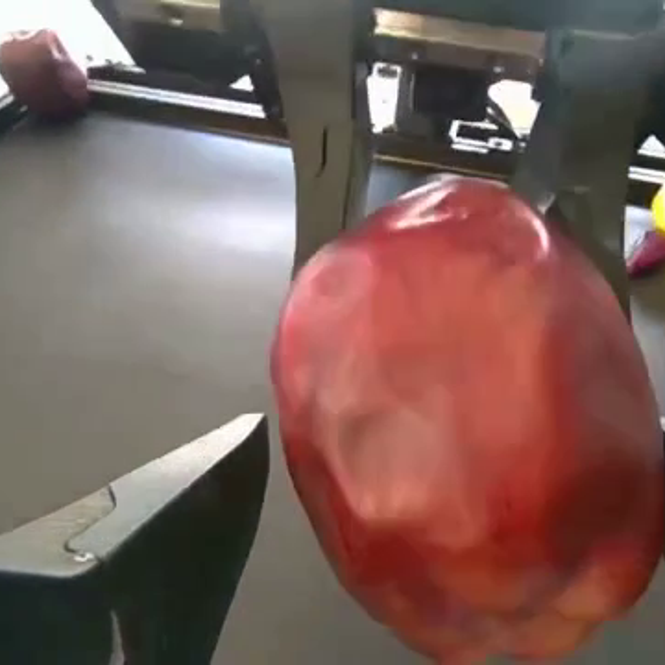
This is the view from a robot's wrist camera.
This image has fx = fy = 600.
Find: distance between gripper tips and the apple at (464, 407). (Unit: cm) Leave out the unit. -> 3
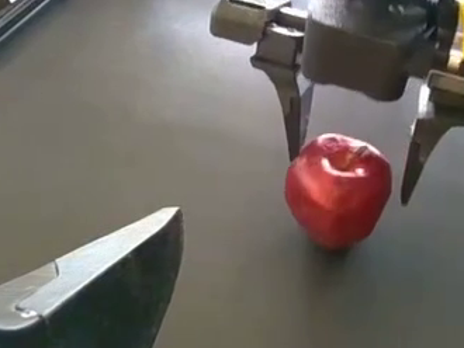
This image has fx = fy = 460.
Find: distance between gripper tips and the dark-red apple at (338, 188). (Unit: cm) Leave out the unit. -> 16
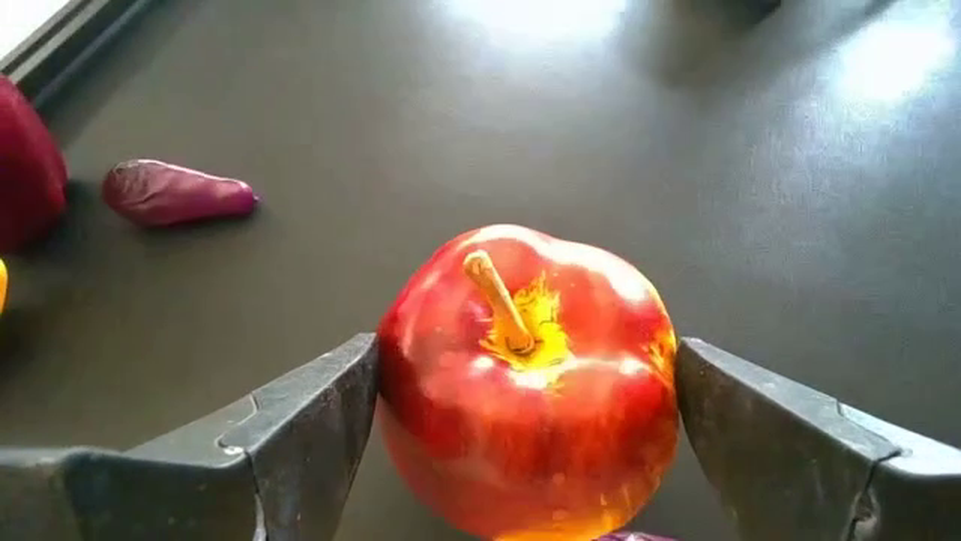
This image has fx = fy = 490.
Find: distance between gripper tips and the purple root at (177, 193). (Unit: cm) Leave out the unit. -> 17
